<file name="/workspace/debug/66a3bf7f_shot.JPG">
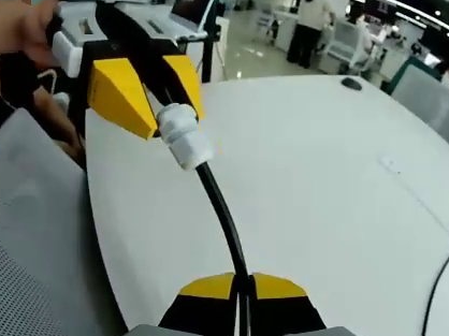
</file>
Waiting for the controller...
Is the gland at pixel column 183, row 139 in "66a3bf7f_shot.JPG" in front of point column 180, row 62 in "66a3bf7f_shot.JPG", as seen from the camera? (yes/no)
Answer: yes
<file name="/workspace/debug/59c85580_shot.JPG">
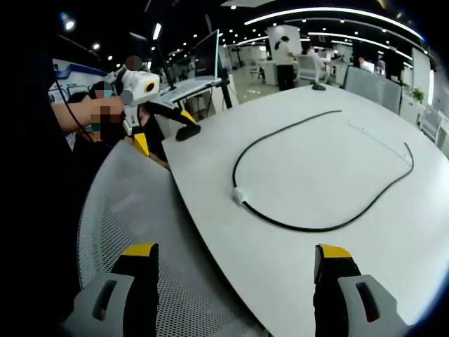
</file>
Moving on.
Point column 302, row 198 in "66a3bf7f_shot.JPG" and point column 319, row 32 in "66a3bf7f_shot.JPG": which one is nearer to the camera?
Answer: point column 302, row 198 in "66a3bf7f_shot.JPG"
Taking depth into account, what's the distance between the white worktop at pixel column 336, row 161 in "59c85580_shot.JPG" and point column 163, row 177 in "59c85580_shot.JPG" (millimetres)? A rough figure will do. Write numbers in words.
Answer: four hundred nine millimetres
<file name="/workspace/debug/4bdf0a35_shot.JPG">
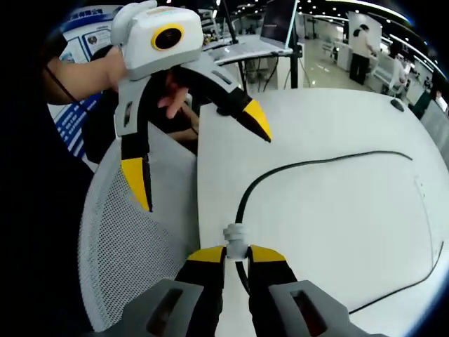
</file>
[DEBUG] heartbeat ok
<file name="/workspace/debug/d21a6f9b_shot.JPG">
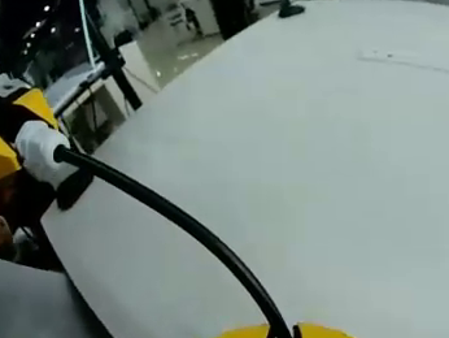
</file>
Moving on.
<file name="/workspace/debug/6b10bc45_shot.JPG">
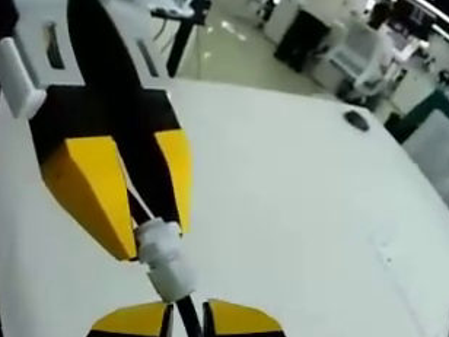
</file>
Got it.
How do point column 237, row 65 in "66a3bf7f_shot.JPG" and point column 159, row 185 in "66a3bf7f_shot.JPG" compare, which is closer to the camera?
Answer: point column 159, row 185 in "66a3bf7f_shot.JPG"
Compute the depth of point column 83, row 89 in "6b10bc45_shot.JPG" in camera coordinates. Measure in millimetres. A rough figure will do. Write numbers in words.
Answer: one hundred six millimetres
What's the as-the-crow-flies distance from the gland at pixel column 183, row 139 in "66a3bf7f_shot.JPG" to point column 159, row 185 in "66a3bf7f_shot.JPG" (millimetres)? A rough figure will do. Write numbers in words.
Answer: two hundred fifty-nine millimetres
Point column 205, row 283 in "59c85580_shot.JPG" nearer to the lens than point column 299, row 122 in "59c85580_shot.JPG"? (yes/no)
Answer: yes
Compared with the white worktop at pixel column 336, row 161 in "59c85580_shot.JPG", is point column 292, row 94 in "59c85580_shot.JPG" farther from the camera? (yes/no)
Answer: yes
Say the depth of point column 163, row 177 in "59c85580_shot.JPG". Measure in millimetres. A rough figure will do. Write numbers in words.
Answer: three hundred thirty-one millimetres
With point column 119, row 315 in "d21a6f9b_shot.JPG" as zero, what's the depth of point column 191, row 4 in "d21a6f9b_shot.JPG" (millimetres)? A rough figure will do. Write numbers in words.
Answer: three thousand five hundred five millimetres
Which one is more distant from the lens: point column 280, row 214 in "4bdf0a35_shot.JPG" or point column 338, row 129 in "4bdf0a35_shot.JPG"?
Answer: point column 338, row 129 in "4bdf0a35_shot.JPG"
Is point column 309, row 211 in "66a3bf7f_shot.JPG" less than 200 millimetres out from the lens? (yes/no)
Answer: no
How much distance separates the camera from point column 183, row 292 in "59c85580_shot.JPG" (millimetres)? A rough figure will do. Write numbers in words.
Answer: one hundred forty-two millimetres
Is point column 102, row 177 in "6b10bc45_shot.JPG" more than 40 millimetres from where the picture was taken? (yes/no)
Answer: yes
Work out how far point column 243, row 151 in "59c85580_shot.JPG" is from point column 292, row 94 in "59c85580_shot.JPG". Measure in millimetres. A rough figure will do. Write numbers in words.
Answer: four hundred eighty-seven millimetres
